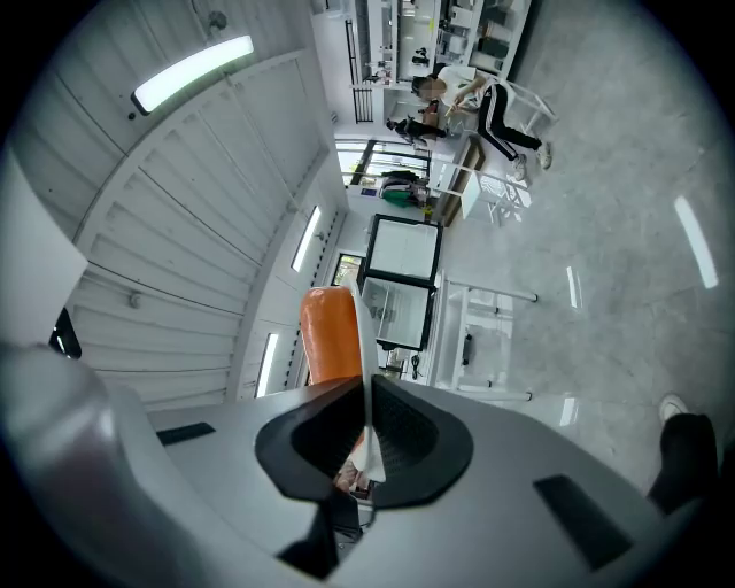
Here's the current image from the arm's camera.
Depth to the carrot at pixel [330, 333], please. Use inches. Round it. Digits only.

5

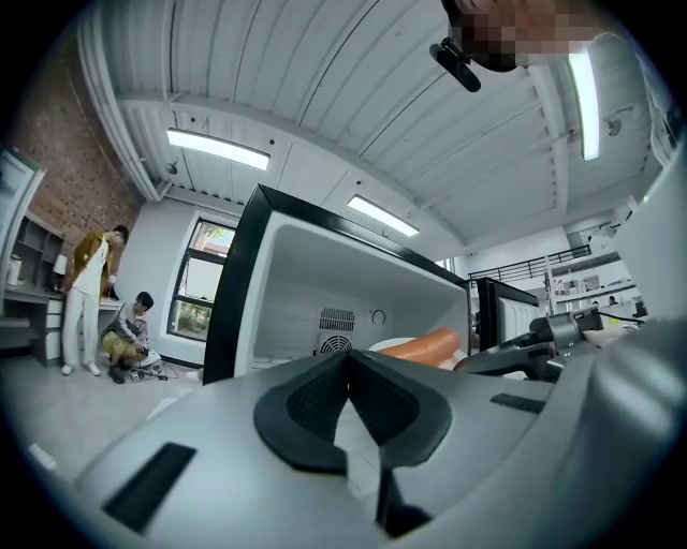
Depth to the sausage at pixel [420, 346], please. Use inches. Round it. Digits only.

7

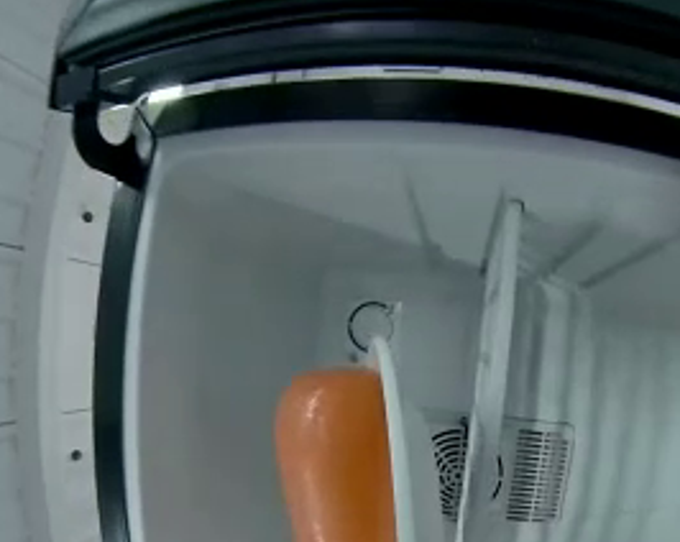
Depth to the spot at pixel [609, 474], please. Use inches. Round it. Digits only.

10

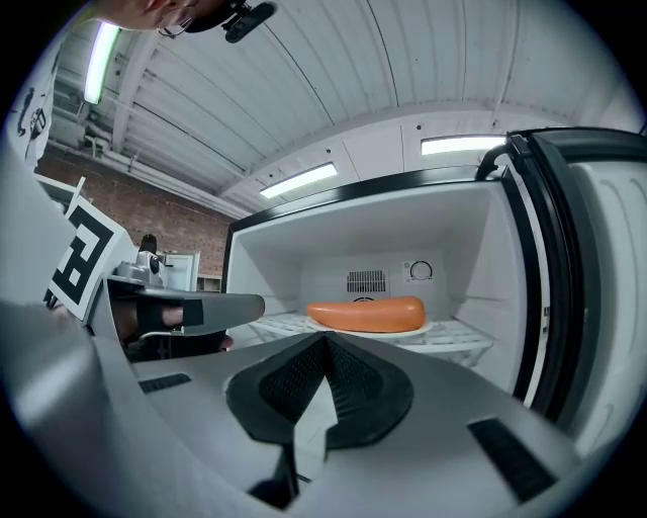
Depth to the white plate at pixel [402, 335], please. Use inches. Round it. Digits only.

6

